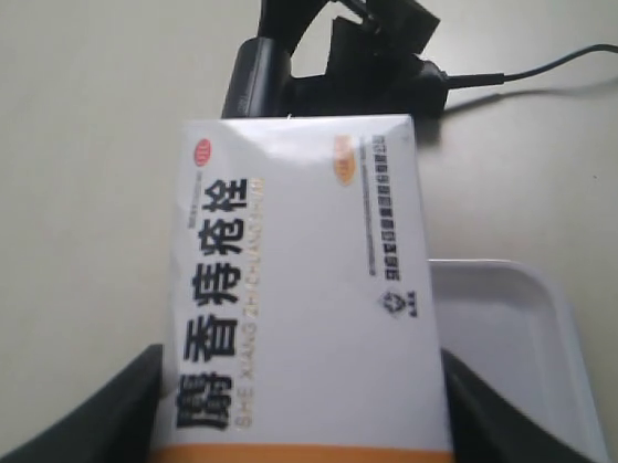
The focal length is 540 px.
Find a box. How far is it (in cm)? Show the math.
Position in the image: (302, 321)
Edge pixels: (173, 322), (434, 323)
Size in the image = √((434 − 173)² + (323 − 322)²) = 261 px
Physical size ≈ 4.5 cm
Distance from the camera = focal length × physical size / size in the image = 540 × 4.5 / 261 = 9.3 cm
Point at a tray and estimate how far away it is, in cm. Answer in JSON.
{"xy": [522, 332], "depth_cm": 26.8}
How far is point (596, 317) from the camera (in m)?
0.269
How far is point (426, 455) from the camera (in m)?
0.083
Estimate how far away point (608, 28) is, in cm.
40.4
